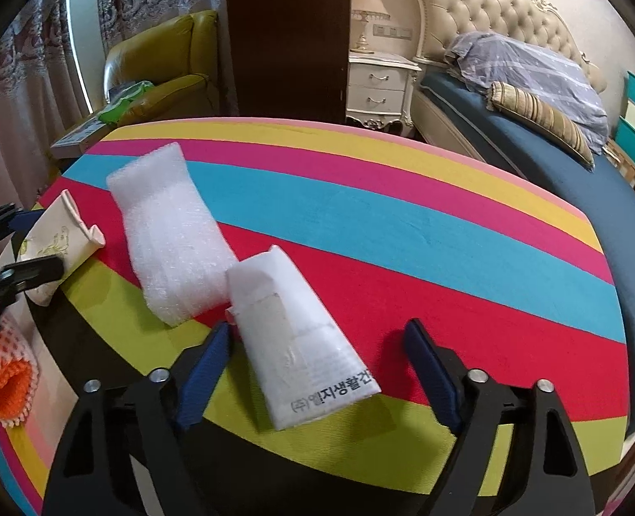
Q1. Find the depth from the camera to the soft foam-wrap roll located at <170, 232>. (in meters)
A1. 0.116 m

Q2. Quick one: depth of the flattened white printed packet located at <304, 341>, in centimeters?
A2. 8.9 cm

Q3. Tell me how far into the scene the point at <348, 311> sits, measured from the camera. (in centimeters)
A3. 12.7 cm

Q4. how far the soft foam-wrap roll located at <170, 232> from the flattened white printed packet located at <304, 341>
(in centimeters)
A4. 8.6 cm

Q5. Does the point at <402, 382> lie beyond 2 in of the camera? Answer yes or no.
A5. Yes

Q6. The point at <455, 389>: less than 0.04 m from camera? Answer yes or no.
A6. No

